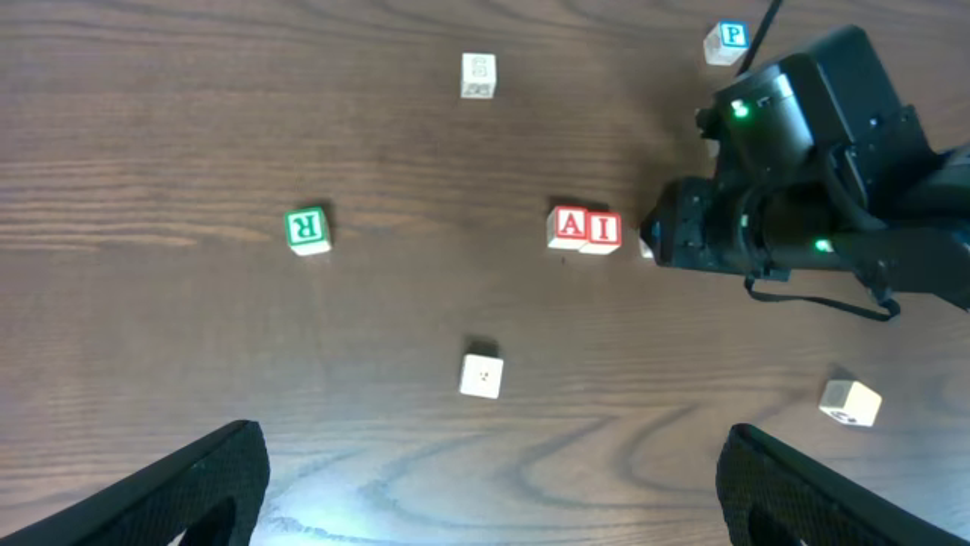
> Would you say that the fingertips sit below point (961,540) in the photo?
no
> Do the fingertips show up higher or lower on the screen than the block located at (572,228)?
lower
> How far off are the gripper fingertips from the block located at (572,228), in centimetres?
35.3
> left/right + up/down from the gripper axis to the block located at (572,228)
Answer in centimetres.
right: 7.3, down: 8.3
